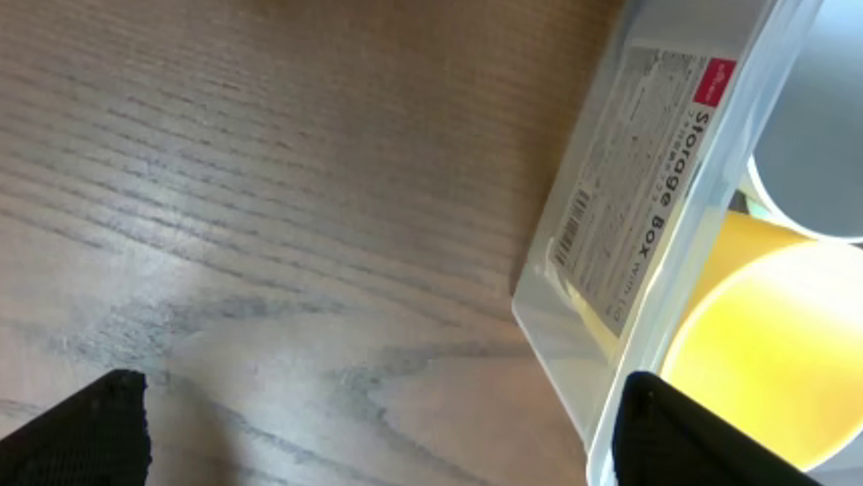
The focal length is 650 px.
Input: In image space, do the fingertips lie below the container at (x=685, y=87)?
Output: yes
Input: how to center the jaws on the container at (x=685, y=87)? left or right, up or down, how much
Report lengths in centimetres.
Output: right by 8.6, up by 1.6
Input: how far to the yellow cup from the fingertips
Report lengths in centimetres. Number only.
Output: 17.1
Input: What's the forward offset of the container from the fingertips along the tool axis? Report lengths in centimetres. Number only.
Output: 10.0
